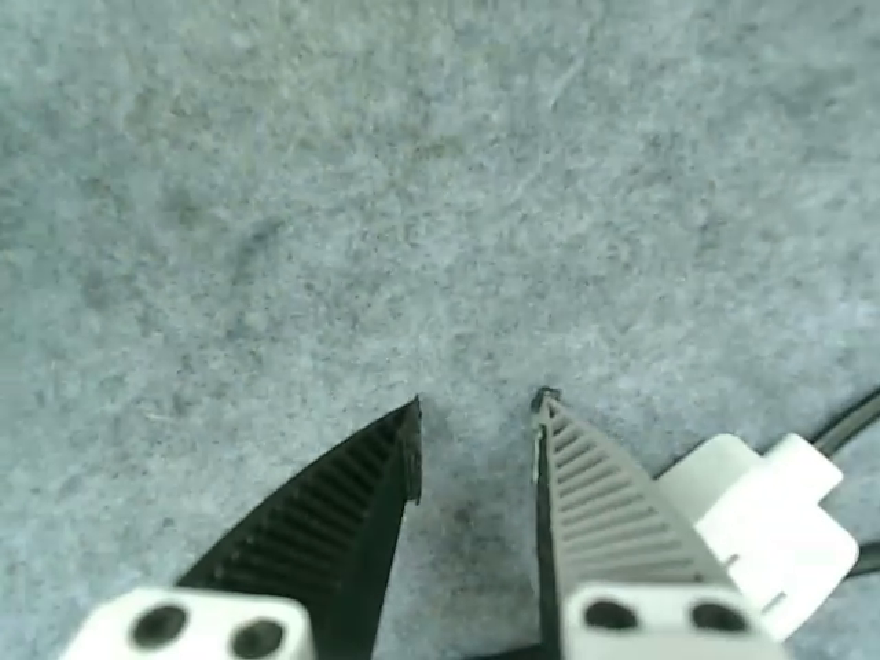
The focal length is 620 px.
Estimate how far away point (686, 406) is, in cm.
11.5
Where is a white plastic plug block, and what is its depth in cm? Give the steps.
Location: (763, 516)
Edge pixels: (716, 436), (834, 588)
Size in pixels = sqrt((834 - 716)^2 + (588 - 436)^2) = 192 px
Physical size ≈ 3.5 cm
Distance from the camera = focal length * physical size / size in pixels = 620 * 3.5 / 192 = 11.3 cm
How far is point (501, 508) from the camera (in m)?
0.126
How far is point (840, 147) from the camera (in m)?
0.098
